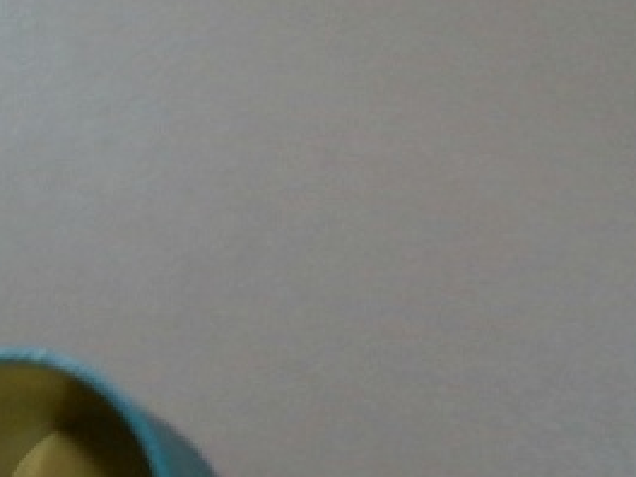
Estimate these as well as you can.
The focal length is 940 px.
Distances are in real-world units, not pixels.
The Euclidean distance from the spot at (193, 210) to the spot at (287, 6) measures three inches.
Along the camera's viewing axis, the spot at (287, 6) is fourteen inches out.
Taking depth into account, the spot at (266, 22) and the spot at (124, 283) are four inches apart.
